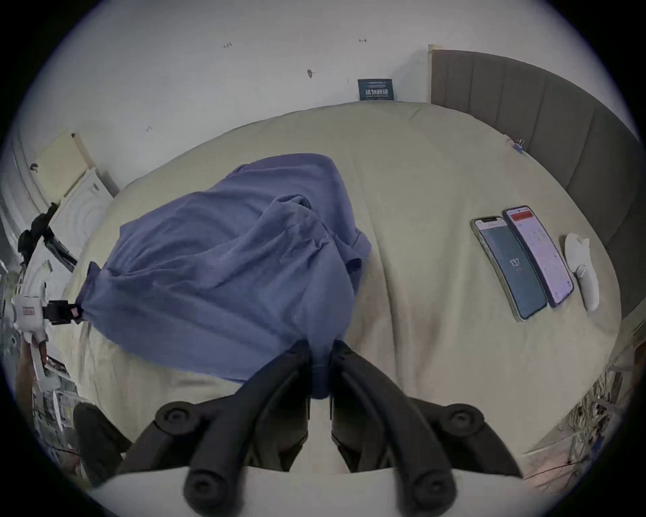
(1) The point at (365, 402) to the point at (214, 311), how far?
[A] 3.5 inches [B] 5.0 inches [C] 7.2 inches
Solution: C
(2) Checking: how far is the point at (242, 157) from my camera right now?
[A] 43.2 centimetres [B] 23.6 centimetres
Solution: A
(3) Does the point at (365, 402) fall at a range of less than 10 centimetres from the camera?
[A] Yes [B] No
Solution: A
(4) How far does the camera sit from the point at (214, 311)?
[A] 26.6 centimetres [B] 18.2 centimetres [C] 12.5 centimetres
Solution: B
